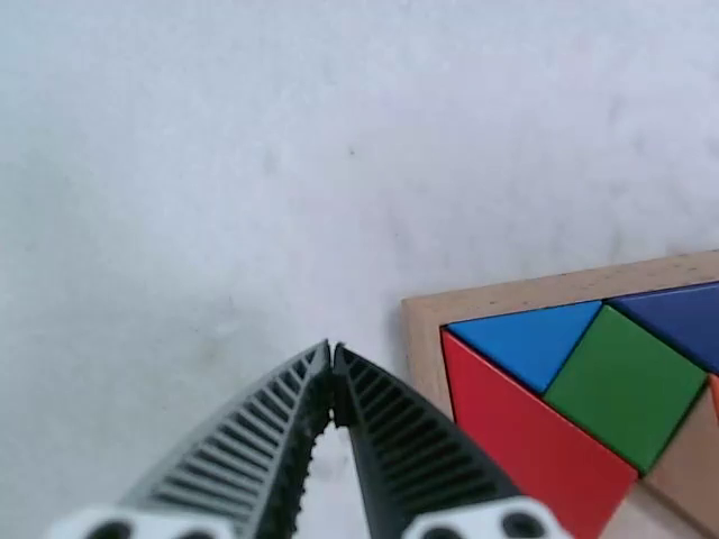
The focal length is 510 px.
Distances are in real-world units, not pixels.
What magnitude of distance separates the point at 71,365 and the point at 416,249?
117mm

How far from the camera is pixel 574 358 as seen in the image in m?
0.148

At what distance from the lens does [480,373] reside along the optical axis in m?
0.148

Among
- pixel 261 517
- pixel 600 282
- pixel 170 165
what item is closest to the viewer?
pixel 261 517

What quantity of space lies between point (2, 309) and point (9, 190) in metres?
0.041

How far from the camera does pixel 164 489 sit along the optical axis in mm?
83

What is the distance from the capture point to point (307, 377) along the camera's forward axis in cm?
11.2

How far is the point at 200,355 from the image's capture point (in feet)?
0.530

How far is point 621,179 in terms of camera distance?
165mm

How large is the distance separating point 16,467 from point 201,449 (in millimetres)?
109

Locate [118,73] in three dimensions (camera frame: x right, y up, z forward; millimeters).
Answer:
(-85, 70, 181)

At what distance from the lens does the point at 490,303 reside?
5.99 inches

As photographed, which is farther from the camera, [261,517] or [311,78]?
[311,78]

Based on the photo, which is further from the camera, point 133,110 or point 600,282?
point 133,110

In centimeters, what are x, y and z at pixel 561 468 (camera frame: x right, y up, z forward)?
(5.7, -5.6, 14.3)

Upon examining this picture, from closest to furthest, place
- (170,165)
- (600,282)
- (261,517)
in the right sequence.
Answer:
(261,517)
(600,282)
(170,165)

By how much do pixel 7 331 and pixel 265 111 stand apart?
0.112m

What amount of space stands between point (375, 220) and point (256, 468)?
96 mm

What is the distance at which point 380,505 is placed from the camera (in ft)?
0.273

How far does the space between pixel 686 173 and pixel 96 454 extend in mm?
207

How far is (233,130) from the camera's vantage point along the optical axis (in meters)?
0.175

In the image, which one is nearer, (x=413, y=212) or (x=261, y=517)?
(x=261, y=517)

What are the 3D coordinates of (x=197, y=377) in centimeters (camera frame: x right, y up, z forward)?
(-5.1, -3.4, 16.0)
